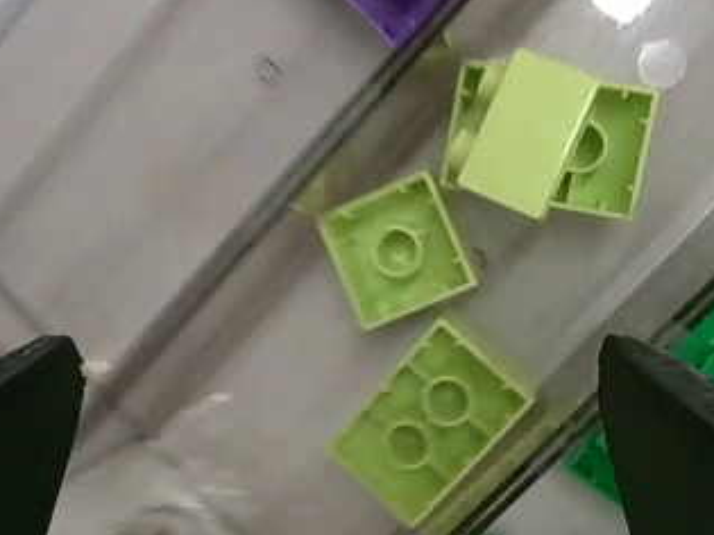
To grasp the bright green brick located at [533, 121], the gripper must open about 0.02m.
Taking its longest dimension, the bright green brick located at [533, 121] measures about 0.03m.
